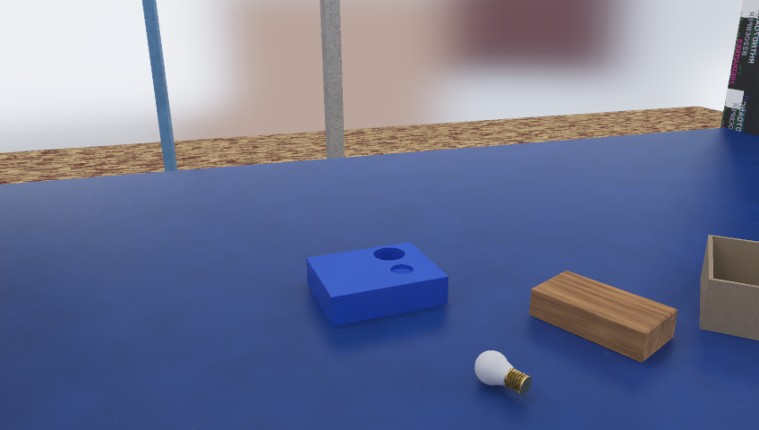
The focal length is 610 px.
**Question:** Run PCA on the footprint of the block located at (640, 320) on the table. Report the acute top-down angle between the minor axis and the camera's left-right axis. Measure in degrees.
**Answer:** 42

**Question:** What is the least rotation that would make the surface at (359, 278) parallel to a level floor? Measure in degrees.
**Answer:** 0

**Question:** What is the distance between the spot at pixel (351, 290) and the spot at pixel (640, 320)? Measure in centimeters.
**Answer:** 23.3

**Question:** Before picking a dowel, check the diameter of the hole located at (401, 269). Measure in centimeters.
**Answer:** 2.1

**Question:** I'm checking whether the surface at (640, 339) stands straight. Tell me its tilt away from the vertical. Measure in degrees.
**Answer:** 1

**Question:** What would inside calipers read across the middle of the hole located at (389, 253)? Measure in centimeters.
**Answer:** 3.1

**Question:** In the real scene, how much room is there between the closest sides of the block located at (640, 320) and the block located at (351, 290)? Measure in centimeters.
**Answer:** 7.3

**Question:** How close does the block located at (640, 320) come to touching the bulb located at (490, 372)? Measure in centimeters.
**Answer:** 9.0

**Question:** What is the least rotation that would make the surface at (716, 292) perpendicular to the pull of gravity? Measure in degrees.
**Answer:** 90

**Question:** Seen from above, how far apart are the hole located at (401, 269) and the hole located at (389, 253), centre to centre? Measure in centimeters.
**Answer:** 3.8

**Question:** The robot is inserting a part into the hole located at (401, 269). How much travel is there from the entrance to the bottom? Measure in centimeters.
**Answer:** 0.4

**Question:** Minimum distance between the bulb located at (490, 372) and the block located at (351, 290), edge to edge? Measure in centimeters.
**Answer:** 10.8

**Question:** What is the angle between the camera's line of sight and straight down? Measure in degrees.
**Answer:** 70

